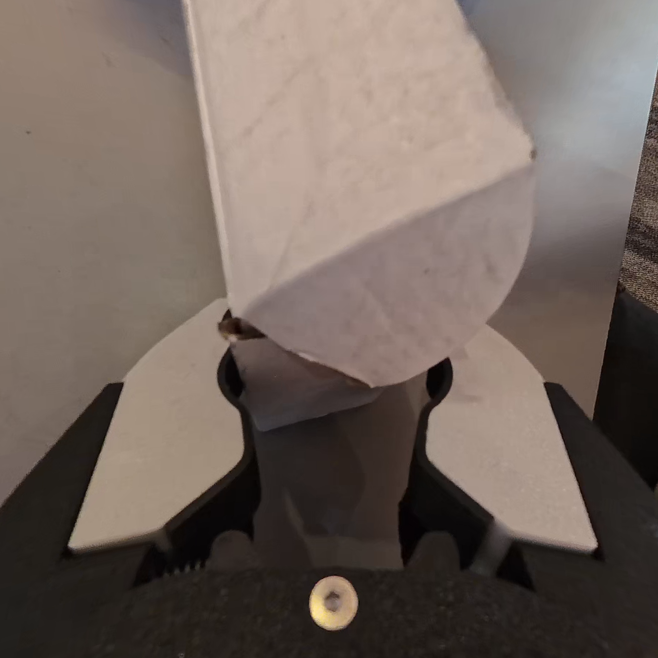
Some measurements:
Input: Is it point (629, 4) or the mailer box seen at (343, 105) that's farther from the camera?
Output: Point (629, 4).
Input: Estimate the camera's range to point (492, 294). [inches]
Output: 2.7 inches.
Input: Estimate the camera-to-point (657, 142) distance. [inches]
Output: 52.2 inches.
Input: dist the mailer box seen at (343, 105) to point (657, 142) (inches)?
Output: 71.1 inches.
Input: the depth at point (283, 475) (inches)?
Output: 6.3 inches.
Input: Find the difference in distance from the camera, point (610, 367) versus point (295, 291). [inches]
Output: 8.5 inches.
